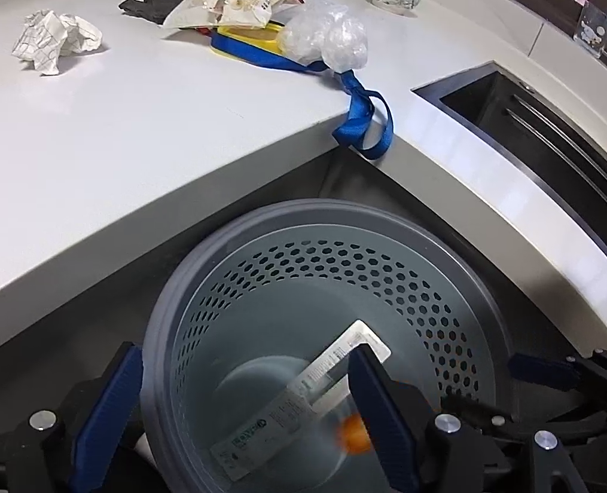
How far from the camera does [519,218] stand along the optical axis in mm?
238

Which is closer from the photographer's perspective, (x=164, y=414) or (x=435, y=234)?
(x=164, y=414)

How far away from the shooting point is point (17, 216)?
0.437ft

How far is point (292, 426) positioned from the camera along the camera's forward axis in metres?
0.334

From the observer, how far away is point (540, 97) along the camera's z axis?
54.2cm

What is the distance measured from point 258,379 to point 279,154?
25.7cm

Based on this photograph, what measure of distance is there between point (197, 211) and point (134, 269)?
56 mm

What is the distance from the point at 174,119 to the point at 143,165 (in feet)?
0.157

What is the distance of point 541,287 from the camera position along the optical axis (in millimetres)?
231

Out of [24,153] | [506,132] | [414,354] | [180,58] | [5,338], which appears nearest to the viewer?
[5,338]

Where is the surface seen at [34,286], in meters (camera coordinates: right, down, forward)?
(-0.115, 0.017, 0.127)

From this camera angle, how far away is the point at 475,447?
2.57 inches

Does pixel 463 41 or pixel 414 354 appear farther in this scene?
pixel 463 41

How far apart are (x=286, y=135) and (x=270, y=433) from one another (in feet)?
0.908

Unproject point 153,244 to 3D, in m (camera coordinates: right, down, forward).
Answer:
(-0.079, -0.001, 0.182)

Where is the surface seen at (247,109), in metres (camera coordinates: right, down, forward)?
(-0.035, -0.091, 0.229)

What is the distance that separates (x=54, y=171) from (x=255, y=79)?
0.166 m

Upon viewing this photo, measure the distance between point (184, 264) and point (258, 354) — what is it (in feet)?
0.645

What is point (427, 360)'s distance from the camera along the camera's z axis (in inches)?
12.91

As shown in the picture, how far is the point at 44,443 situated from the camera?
5.5cm

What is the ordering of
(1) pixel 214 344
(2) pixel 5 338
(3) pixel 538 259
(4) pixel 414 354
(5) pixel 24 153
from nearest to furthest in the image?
1. (2) pixel 5 338
2. (5) pixel 24 153
3. (3) pixel 538 259
4. (1) pixel 214 344
5. (4) pixel 414 354

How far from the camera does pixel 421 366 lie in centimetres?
33.4

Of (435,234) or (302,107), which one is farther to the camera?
(435,234)
